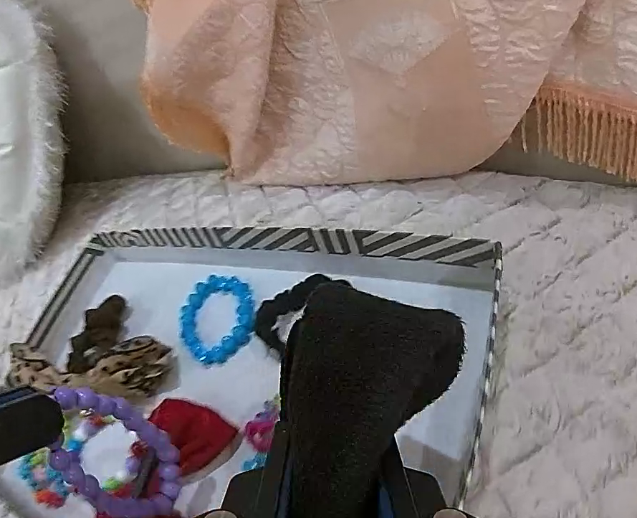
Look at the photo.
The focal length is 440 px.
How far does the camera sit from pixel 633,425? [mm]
Maybe 157 millimeters.
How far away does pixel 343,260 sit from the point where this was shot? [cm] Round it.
About 27 centimeters.
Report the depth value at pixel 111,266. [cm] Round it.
About 37 centimeters.
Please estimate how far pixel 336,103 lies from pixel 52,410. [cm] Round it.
The distance is about 27 centimeters.
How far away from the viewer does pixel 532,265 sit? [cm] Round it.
Pixel 532,265 sits about 24 centimeters away.
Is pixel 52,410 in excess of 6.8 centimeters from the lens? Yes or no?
Yes
